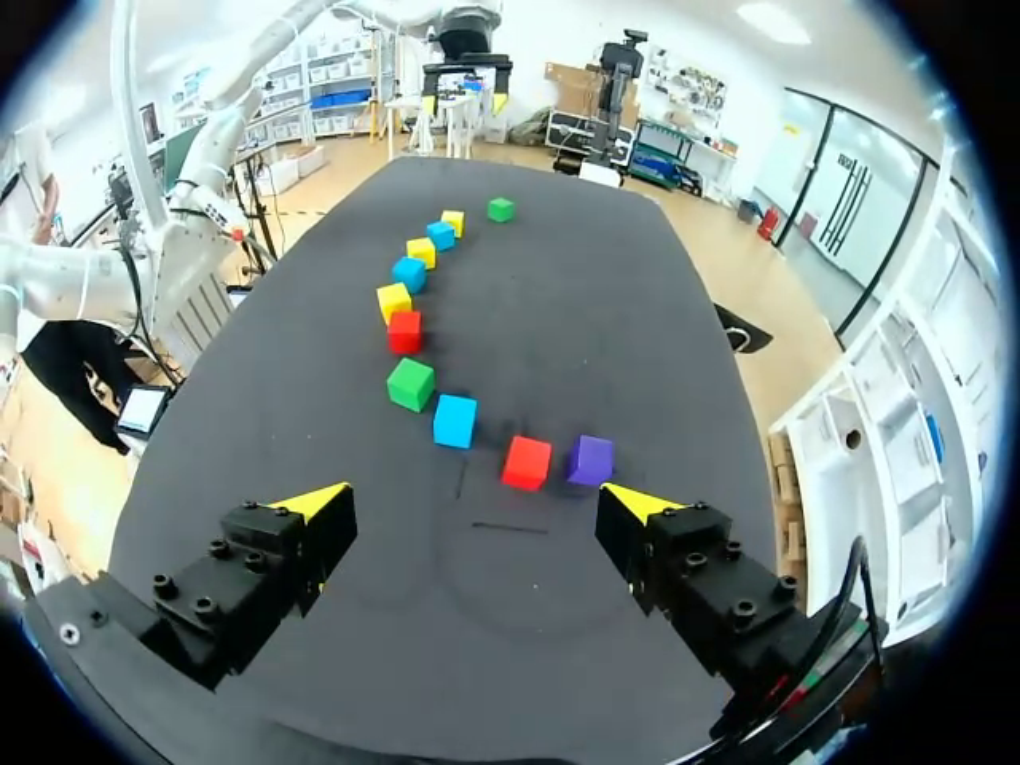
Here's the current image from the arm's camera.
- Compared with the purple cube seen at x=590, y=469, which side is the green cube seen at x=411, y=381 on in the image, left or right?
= left
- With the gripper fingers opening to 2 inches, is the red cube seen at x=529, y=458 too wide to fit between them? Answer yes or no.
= No
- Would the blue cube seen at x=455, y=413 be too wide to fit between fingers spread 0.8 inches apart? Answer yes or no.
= Yes
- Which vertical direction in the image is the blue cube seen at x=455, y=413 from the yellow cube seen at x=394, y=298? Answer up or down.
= down
